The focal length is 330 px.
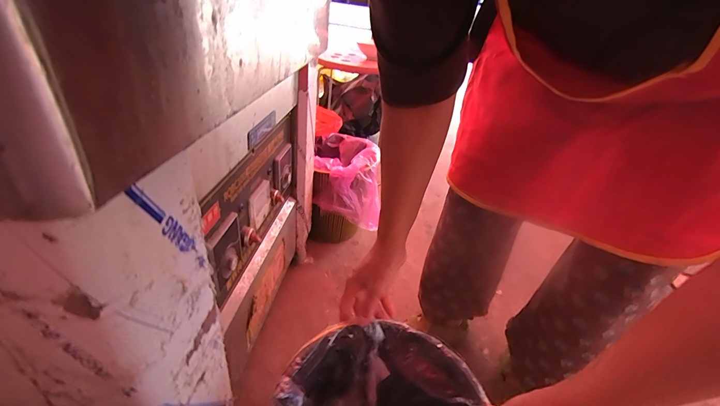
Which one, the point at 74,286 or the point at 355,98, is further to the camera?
the point at 355,98

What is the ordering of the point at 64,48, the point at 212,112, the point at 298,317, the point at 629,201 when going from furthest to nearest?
the point at 298,317, the point at 629,201, the point at 212,112, the point at 64,48

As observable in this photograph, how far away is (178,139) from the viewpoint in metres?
0.223

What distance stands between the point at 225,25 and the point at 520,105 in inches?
14.36

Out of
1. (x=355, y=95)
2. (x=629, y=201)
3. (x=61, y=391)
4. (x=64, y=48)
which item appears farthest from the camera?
(x=355, y=95)

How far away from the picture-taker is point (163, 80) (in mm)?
198

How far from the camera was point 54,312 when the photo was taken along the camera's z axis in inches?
8.74

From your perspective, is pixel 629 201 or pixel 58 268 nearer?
pixel 58 268

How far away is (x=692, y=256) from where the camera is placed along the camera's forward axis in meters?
0.347

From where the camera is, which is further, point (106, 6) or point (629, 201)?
point (629, 201)

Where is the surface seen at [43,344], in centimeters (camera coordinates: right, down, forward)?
(-24.2, 10.8, 25.0)

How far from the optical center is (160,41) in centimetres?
18.8

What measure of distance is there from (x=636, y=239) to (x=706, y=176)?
8.9 centimetres

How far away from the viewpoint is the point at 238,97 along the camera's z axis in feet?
0.991

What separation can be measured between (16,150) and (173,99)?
0.091m

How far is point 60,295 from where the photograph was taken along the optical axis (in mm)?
212

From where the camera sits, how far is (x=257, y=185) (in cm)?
51.5

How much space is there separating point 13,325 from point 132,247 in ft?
0.393

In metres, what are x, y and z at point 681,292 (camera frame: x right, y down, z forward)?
(0.269, 0.075, 0.274)

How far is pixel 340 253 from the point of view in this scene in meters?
0.998

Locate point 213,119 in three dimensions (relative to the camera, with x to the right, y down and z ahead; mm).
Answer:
(-118, -67, 263)

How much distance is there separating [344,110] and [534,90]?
48.68 inches

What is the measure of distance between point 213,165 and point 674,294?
438mm
